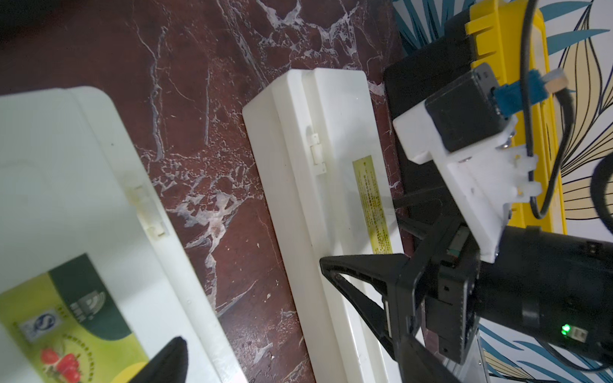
Work out whether the surface at column 208, row 211 or the surface at column 132, row 245 is the more distant one. The surface at column 208, row 211.
Which is farther away in this picture, the surface at column 22, row 276 or the surface at column 23, row 25? The surface at column 23, row 25.
Tell me: the surface at column 293, row 329 or the surface at column 8, row 274, which is nearer the camera? The surface at column 8, row 274.
Camera-to-surface at column 11, row 313 range? 0.082 m.
